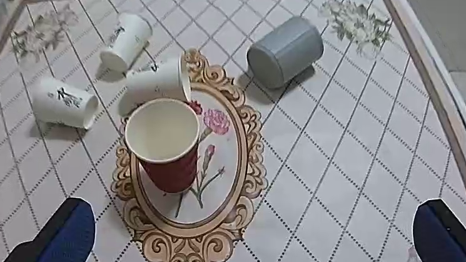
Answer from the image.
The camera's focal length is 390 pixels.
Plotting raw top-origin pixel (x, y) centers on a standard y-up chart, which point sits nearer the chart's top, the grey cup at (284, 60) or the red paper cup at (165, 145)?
the red paper cup
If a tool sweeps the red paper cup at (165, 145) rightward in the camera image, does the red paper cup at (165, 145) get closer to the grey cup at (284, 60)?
yes
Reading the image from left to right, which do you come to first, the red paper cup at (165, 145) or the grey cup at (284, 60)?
the red paper cup
